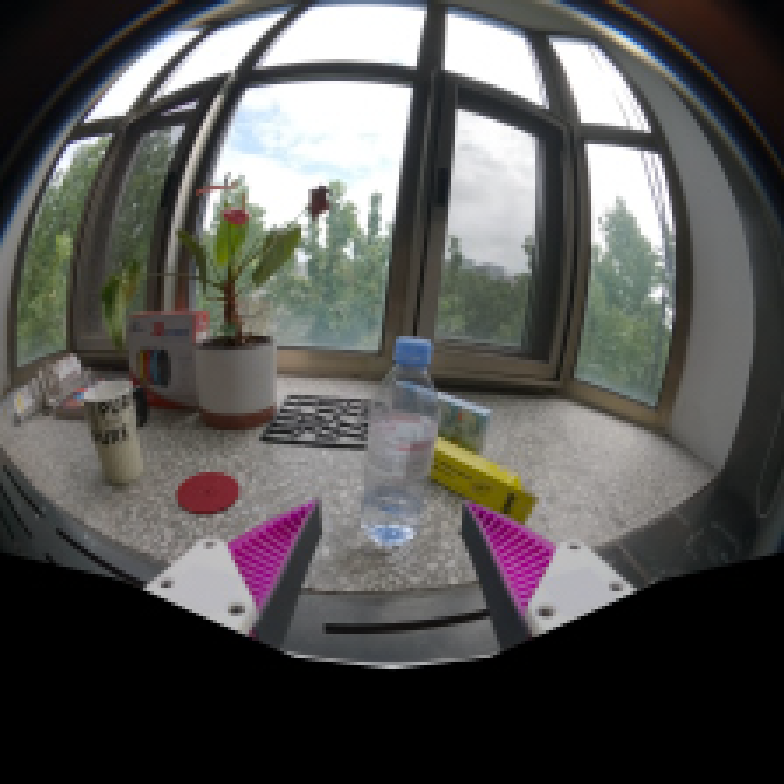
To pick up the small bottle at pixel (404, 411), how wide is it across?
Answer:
5.6 centimeters
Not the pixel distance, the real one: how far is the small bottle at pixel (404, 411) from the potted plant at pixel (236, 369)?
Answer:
35.9 centimeters or so.
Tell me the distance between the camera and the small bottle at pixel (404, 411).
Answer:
Around 25.3 centimeters.
